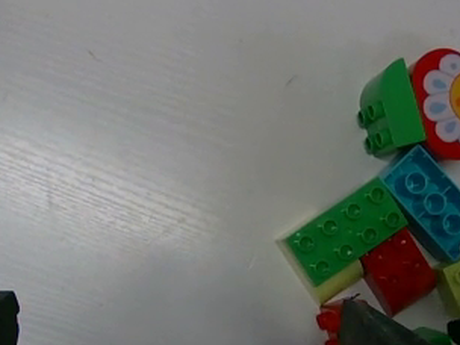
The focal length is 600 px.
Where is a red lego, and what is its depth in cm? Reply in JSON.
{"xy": [401, 277], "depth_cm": 33.7}
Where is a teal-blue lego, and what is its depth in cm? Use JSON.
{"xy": [442, 215], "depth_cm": 34.0}
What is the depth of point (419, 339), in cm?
11.3
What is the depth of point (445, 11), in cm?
36.2
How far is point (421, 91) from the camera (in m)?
0.327
